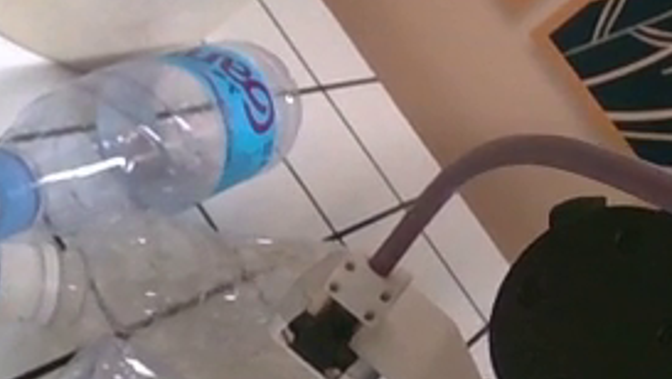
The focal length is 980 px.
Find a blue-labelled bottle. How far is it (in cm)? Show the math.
Location: (158, 131)
Endpoints: (107, 67), (134, 207)
Size in the image = sqrt((134 - 107)^2 + (207 - 67)^2) = 143 px
Real size ≈ 6.3 cm
Distance = focal length * real size / size in the image = 980 * 6.3 / 143 = 43.2 cm
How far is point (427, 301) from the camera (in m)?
0.323
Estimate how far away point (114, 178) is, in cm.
40.4
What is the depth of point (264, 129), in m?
0.455
